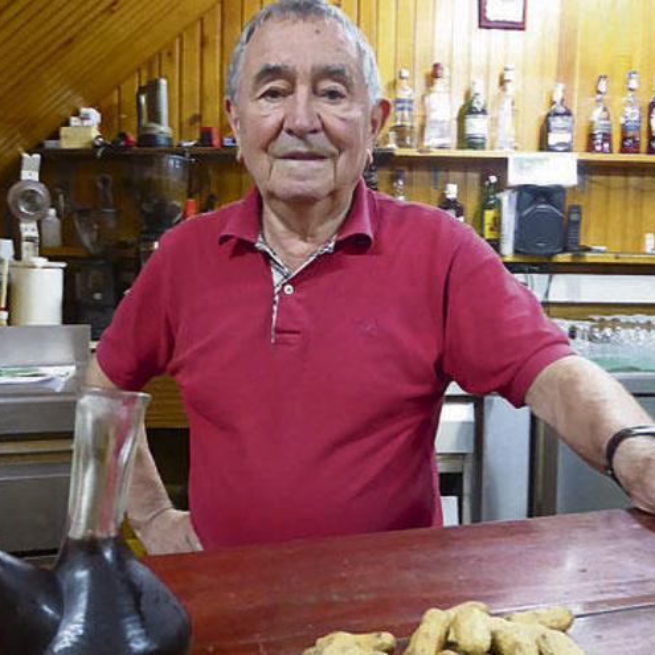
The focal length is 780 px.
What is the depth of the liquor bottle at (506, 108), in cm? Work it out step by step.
Edge pixels: (506, 64), (506, 151)
Real span ≈ 39.1 cm
Span in the image = 151 − 64 = 87 px
Depth = focal length × real span ÷ span in the image = 780 × 39.1 ÷ 87 = 350.6 cm
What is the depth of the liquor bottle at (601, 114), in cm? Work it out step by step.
Edge pixels: (600, 74), (599, 153)
Real span ≈ 35.9 cm
Span in the image = √((600 − 599)² + (153 − 74)²) = 79 px
Depth = focal length × real span ÷ span in the image = 780 × 35.9 ÷ 79 = 354.5 cm
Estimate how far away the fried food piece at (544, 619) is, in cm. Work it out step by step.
Edge pixels: (506, 615), (570, 628)
Real span ≈ 5.6 cm
Span in the image = √((570 − 506)² + (628 − 615)²) = 65 px
Depth = focal length × real span ÷ span in the image = 780 × 5.6 ÷ 65 = 67.2 cm
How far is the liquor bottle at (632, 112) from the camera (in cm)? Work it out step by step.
Edge pixels: (631, 69), (631, 154)
Real span ≈ 38.3 cm
Span in the image = 154 − 69 = 85 px
Depth = focal length × real span ÷ span in the image = 780 × 38.3 ÷ 85 = 351.5 cm
